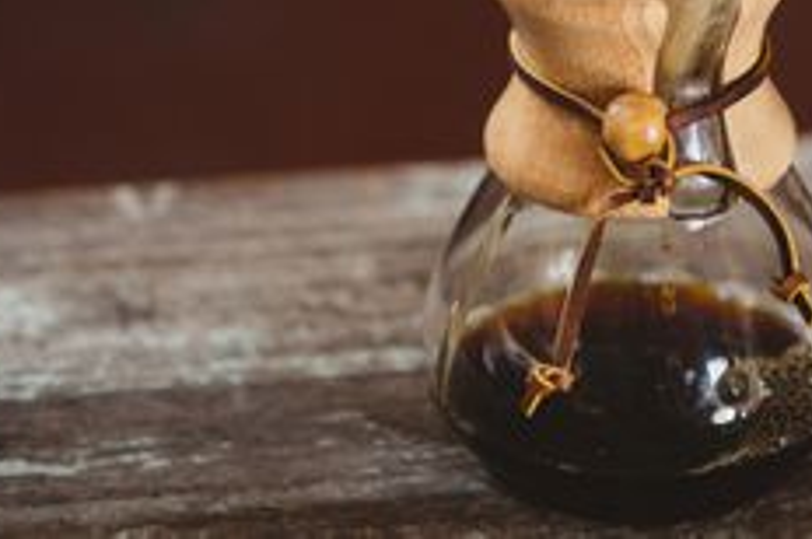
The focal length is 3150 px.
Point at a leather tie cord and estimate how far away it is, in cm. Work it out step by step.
Position in the image: (649, 183)
Opposite edges: (530, 414), (764, 40)
Apparent size = sqrt((764 - 530)**2 + (414 - 40)**2) = 441 px
True size ~ 11.2 cm
Depth = focal length * true size / apparent size = 3150 * 11.2 / 441 = 80.0 cm
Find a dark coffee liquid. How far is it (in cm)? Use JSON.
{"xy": [645, 400], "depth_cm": 83.8}
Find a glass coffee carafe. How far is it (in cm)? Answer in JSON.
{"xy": [638, 50], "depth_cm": 80.9}
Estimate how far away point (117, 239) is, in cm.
101.6
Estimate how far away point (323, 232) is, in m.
1.02
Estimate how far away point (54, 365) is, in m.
0.93
